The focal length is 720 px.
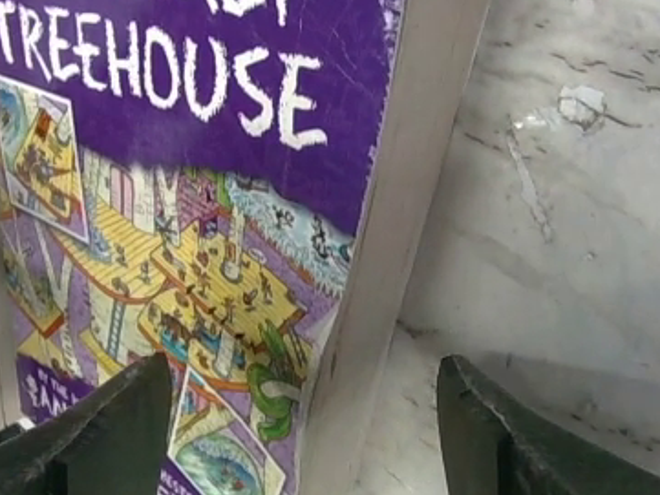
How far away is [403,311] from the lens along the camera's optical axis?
0.519 feet

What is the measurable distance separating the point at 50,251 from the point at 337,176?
0.382 ft

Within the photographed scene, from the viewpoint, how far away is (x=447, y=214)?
143 millimetres

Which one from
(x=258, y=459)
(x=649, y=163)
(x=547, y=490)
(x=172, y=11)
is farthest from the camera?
(x=258, y=459)

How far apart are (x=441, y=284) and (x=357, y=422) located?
0.042 meters

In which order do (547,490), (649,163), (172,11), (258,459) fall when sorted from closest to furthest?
1. (547,490)
2. (649,163)
3. (172,11)
4. (258,459)

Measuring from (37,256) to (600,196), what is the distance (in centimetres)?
16.0

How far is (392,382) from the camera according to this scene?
16.7cm

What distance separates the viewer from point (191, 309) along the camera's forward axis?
0.547ft

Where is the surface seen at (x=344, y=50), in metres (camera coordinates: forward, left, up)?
(0.112, -0.002, 0.030)

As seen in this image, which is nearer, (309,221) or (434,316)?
(309,221)

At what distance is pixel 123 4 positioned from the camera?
146 mm

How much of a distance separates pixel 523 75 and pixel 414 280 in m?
0.049

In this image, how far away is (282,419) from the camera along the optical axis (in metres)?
0.154

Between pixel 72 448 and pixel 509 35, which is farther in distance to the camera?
pixel 509 35

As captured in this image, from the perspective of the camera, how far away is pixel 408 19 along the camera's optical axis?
0.341 ft

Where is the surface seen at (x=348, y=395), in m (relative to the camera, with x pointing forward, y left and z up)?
(0.155, -0.004, -0.032)

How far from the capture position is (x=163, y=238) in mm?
165

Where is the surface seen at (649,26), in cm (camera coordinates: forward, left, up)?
(10.9, -4.8, 3.3)

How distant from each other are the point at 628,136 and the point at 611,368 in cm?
4.3

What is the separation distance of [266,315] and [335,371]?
0.061 feet

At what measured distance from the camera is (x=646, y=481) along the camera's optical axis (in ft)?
0.267

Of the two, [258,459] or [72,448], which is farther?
[258,459]
